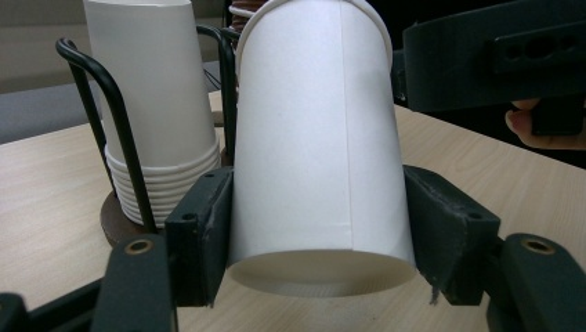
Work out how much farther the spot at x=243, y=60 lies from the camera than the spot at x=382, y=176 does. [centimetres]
2.4 centimetres

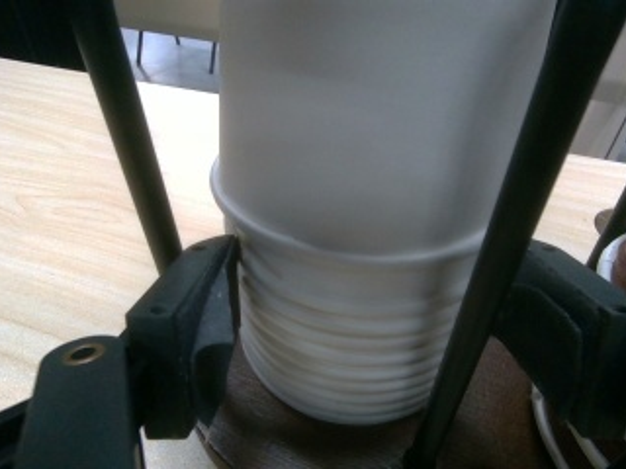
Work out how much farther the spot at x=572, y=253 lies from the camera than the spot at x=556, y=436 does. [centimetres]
9.8 centimetres

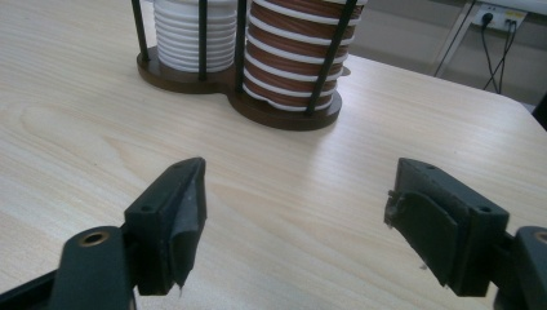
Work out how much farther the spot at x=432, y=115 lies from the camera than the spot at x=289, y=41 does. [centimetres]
10.1 centimetres

